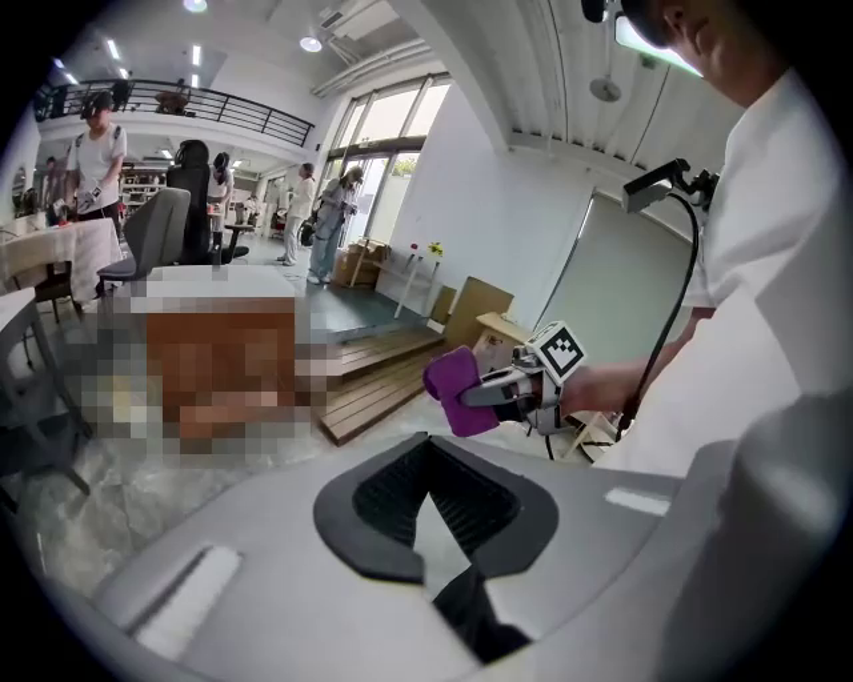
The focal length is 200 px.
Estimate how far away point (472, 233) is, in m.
2.392
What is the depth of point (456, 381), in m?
0.293
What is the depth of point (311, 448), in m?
0.962
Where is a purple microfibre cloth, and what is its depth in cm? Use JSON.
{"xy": [451, 373], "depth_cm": 29.9}
